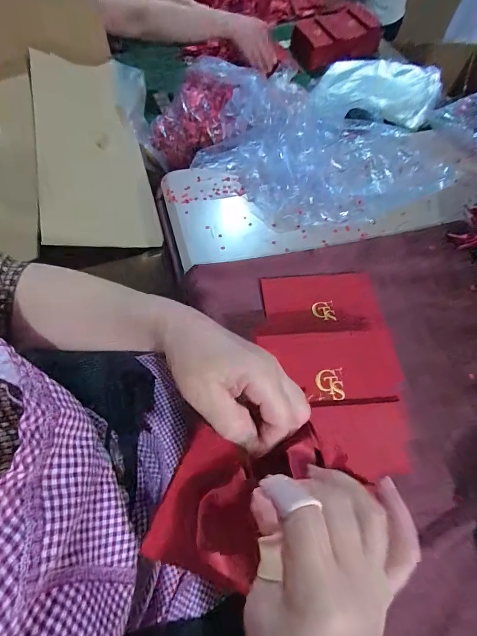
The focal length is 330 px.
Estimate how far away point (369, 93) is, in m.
0.91
